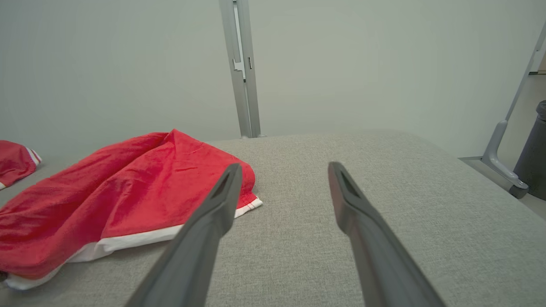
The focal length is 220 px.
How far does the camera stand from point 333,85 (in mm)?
734

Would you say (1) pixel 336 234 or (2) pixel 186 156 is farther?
(2) pixel 186 156

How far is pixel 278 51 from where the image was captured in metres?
0.680

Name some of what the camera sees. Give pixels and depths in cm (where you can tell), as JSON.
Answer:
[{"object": "dark bin", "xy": [543, 148]}, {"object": "garment", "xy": [126, 196], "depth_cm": 23.8}]

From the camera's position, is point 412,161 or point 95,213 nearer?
point 95,213

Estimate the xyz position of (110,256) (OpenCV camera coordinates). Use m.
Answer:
(-0.173, 0.110, 0.230)

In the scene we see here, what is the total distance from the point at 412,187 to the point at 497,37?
0.782m

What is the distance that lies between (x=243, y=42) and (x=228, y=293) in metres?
0.662

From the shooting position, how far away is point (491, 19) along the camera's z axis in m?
0.639

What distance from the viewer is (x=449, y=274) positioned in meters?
0.197

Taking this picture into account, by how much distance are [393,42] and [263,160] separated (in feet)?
2.004

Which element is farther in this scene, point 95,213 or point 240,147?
point 240,147

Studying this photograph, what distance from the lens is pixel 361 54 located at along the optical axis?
689 millimetres

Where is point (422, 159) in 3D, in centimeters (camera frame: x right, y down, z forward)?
(26.3, 1.0, 37.6)

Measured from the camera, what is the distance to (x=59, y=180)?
0.227m

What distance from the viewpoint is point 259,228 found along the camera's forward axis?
252mm

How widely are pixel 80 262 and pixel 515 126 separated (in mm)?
1374

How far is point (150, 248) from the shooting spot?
23.6 cm
